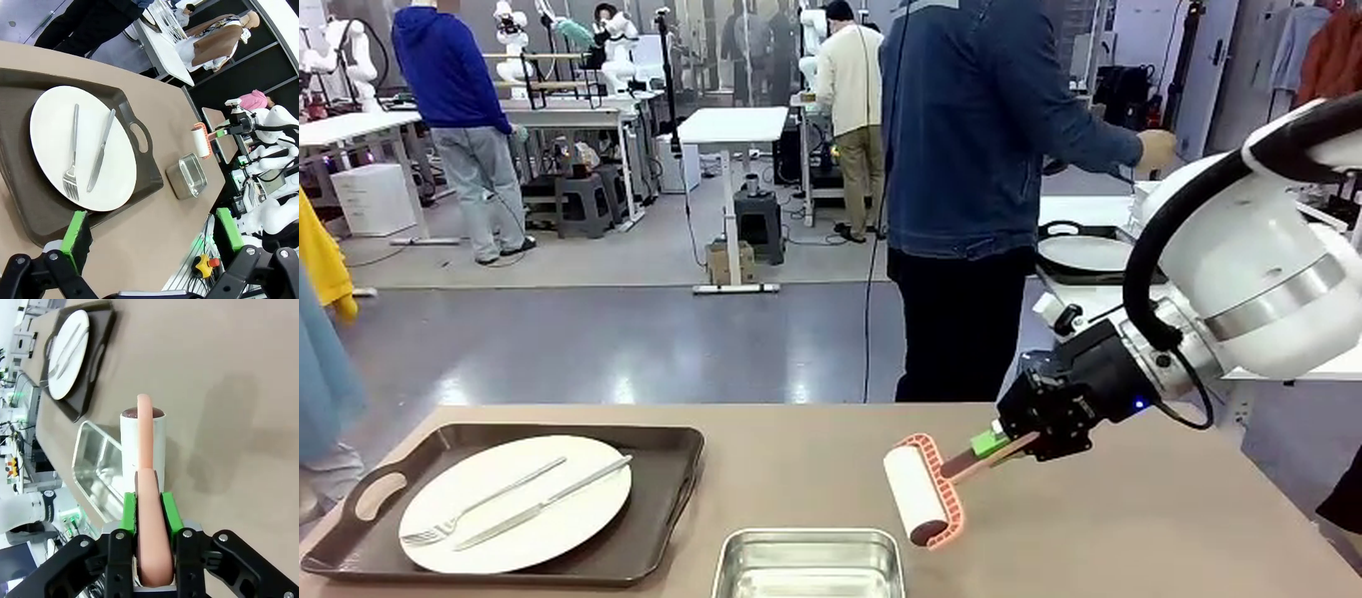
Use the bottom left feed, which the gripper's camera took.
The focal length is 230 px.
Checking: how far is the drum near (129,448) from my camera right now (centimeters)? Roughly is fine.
20 cm
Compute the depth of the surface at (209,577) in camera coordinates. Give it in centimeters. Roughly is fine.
26 cm
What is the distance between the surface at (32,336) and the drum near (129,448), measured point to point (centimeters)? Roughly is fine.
225 cm
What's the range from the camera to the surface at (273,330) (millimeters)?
203 mm
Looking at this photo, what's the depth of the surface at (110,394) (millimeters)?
430 mm
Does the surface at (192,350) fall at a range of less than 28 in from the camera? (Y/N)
Y
